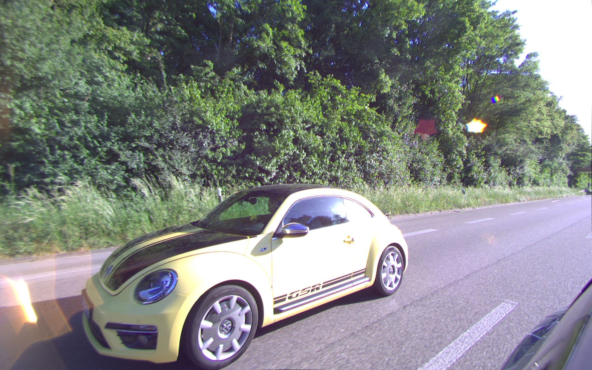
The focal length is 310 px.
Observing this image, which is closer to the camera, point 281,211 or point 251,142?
point 281,211

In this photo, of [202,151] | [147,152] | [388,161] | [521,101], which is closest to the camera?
[147,152]

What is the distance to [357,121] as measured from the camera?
59.1 feet

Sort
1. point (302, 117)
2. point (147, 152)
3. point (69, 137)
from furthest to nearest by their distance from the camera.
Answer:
point (302, 117)
point (147, 152)
point (69, 137)

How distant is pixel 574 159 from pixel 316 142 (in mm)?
76488

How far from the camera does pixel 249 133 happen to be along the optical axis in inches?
497

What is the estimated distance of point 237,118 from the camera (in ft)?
43.1

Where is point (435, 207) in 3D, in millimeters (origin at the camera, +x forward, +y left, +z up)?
(17119, -8037, -1376)

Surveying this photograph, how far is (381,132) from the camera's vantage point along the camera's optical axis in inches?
703

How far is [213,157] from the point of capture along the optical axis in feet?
37.6

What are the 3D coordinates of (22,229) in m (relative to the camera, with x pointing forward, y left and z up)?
(6.04, 5.31, -0.91)

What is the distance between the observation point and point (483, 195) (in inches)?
923

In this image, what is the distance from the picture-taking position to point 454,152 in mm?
26449

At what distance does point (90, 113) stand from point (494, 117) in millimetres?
39930

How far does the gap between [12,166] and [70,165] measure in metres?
1.74

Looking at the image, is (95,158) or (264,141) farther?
(264,141)

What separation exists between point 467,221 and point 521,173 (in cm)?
3435

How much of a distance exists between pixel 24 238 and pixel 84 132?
3783 mm

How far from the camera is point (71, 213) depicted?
665 cm

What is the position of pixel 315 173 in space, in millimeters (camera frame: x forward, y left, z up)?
(14164, -1097, 353)

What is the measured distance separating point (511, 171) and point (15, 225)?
151 feet

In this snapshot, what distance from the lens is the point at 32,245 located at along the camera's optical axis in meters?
5.96
